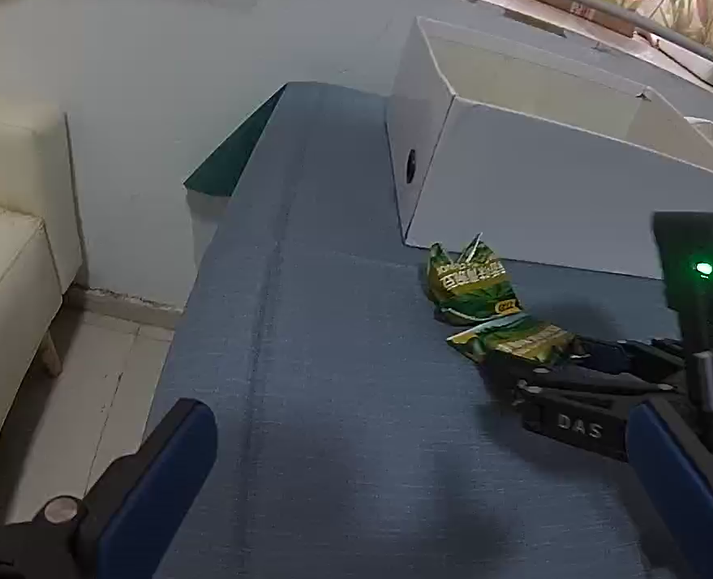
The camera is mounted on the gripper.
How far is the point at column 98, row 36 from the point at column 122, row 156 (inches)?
8.0 inches
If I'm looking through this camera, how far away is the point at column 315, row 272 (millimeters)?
326 millimeters
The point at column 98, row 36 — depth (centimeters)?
58.3 centimeters
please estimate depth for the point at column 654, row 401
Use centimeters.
9.5 centimeters
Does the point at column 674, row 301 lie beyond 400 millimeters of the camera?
no
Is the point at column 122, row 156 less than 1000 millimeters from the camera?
yes
